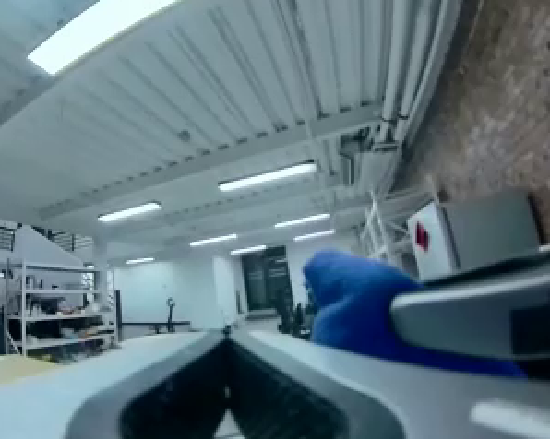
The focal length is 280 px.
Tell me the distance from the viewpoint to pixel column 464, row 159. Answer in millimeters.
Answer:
1945
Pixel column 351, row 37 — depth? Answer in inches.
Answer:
72.6
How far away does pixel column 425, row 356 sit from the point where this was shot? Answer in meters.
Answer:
0.131
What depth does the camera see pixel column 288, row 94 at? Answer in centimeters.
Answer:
239.9
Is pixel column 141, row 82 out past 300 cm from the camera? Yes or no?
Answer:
no
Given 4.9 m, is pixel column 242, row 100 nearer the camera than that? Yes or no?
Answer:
yes
